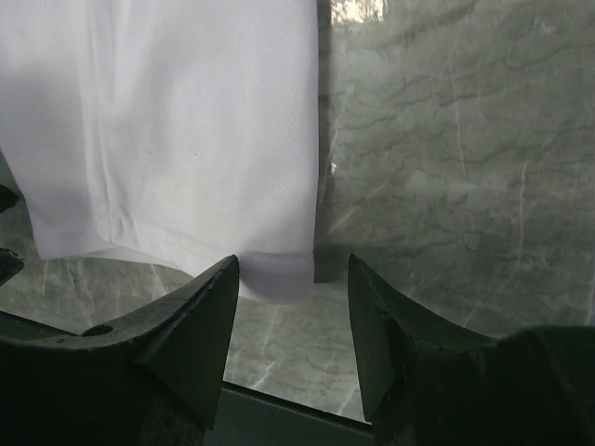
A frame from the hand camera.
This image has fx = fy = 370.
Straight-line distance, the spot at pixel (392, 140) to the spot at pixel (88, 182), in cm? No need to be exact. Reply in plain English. The distance separating the spot at pixel (392, 140) and the spot at pixel (88, 182) is roughly 16 cm.
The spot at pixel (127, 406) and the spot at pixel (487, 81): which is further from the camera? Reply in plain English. Comparing the spot at pixel (127, 406) with the spot at pixel (487, 81), the object at greater depth is the spot at pixel (487, 81).
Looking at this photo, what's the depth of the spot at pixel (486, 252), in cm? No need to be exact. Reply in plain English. The camera is separated from the spot at pixel (486, 252) by 13 cm.
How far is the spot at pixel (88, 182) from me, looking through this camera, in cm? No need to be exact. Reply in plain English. The z-distance from the camera to the spot at pixel (88, 182) is 20 cm.
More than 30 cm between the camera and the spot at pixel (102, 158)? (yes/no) no
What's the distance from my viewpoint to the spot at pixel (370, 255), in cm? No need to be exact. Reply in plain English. The distance between the lens and the spot at pixel (370, 255) is 15 cm.
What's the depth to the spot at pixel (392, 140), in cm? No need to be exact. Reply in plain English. The distance between the lens and the spot at pixel (392, 140) is 13 cm.
